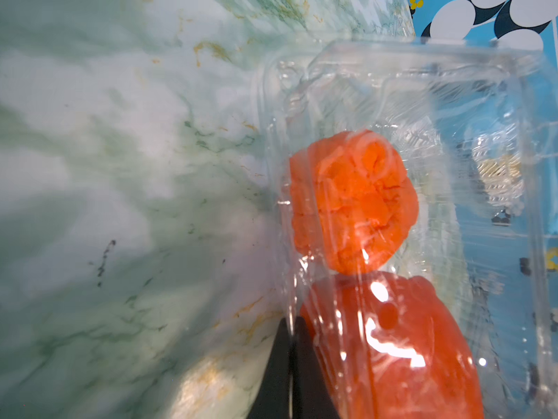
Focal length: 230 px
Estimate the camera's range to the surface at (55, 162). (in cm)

8.2

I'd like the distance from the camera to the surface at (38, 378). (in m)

0.076

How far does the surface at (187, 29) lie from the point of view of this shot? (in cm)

12.0

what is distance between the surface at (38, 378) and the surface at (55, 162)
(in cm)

6.3

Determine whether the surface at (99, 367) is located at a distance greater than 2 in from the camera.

yes

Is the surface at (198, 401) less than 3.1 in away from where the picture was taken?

no

